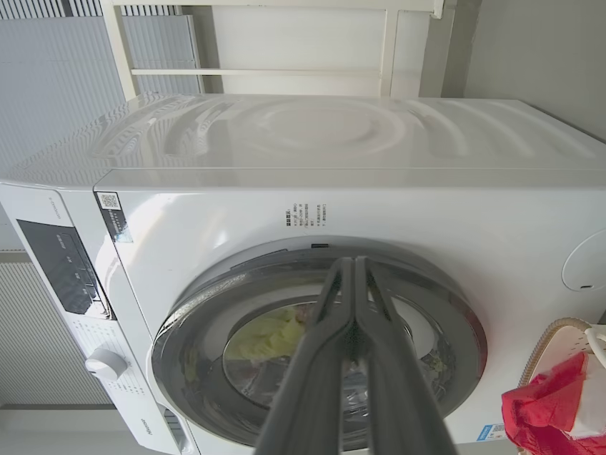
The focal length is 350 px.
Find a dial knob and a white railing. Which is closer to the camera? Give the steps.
Dial knob: at (103, 364), depth ≈ 47.0 cm
White railing: at (389, 1), depth ≈ 97.1 cm
Depths: 47.0 < 97.1
Answer: dial knob
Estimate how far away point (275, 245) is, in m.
0.390
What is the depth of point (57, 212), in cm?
36.3
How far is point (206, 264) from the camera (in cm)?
41.1
